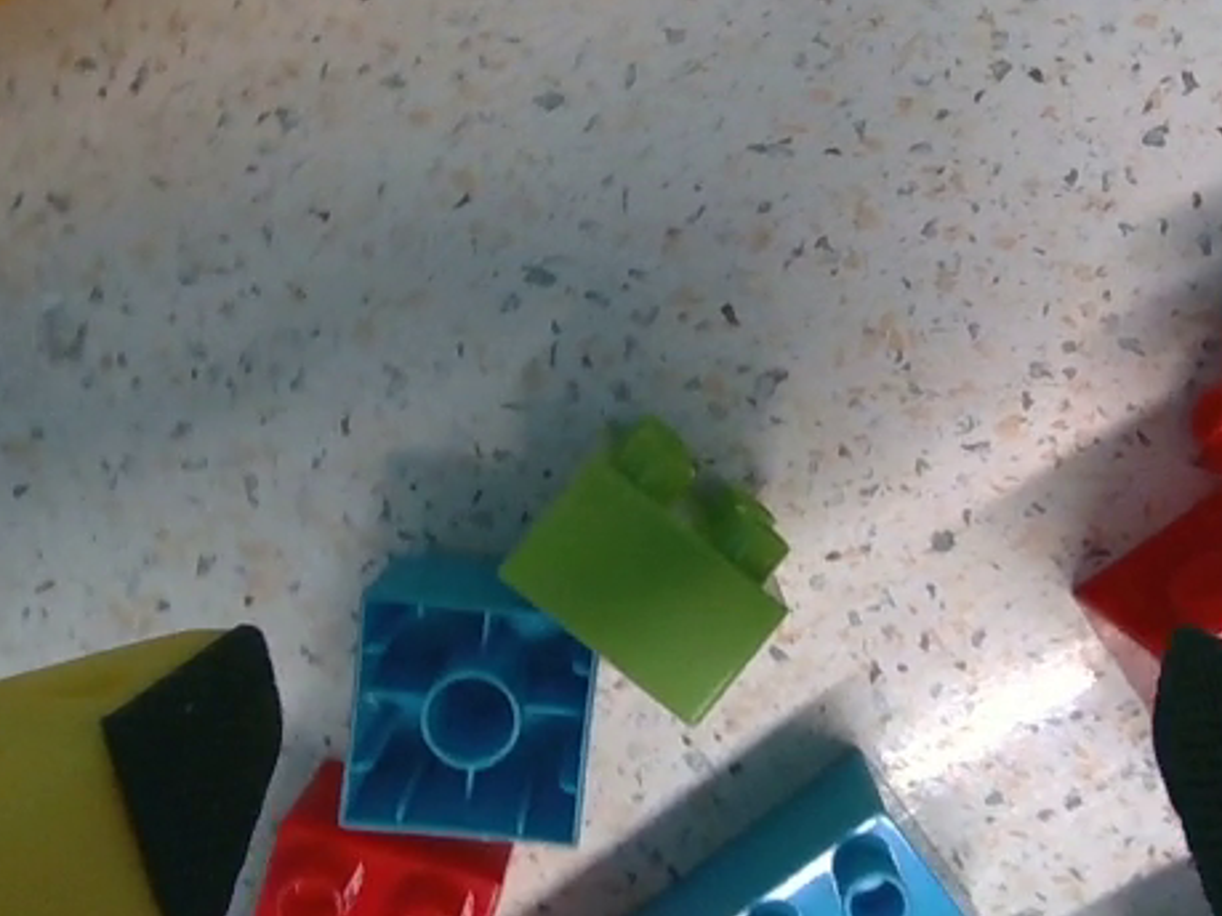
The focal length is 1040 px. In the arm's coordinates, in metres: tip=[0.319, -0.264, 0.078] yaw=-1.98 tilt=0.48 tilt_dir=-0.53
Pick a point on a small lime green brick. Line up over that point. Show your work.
Small lime green brick: pixel (653, 560)
Spot straight below the gripper: (699, 584)
Offset right in the image ≈ -0.006 m
Offset up in the image ≈ 0.003 m
Image right, in the arm's axes = (cos(yaw), sin(yaw)) = (cos(-1.98), sin(-1.98)) = (-0.398, -0.917)
Image up, in the arm's axes = (-sin(yaw), cos(yaw)) = (0.917, -0.398)
Move = offset right * image right + offset up * image up = -0.006 * (-0.398, -0.917) + 0.003 * (0.917, -0.398) = (0.005, 0.004) m
Target = tip + move = (0.319, -0.264) + (0.005, 0.004) = (0.324, -0.260) m
Length of the move = sqrt(0.005^2 + 0.004^2) = 0.006 m
Already lined up (within 0.02 m)? 0.006 < 0.02, so yes
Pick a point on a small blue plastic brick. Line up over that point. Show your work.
Small blue plastic brick: pixel (475, 688)
Spot straight below the gripper: (699, 584)
Offset right in the image ≈ -0.031 m
Offset up in the image ≈ -0.018 m
Image right, in the arm's axes = (cos(yaw), sin(yaw)) = (cos(-1.98), sin(-1.98)) = (-0.398, -0.917)
Image up, in the arm's axes = (-sin(yaw), cos(yaw)) = (0.917, -0.398)
Move = offset right * image right + offset up * image up = -0.031 * (-0.398, -0.917) + (-0.018) * (0.917, -0.398) = (-0.004, 0.036) m
Target = tip + move = (0.319, -0.264) + (-0.004, 0.036) = (0.315, -0.228) m
Length of the move = sqrt((-0.004)^2 + 0.036^2) = 0.036 m
Already lined up (within 0.02 m)? 0.036 >= 0.02, so no
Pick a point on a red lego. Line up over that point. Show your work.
Red lego: pixel (344, 888)
Spot straight below the gripper: (699, 584)
Offset right in the image ≈ -0.048 m
Offset up in the image ≈ -0.044 m
Image right, in the arm's axes = (cos(yaw), sin(yaw)) = (cos(-1.98), sin(-1.98)) = (-0.398, -0.917)
Image up, in the arm's axes = (-sin(yaw), cos(yaw)) = (0.917, -0.398)
Move = offset right * image right + offset up * image up = -0.048 * (-0.398, -0.917) + (-0.044) * (0.917, -0.398) = (-0.021, 0.062) m
Target = tip + move = (0.319, -0.264) + (-0.021, 0.062) = (0.298, -0.202) m
Length of the move = sqrt((-0.021)^2 + 0.062^2) = 0.065 m
Already lined up (within 0.02 m)? 0.065 >= 0.02, so no
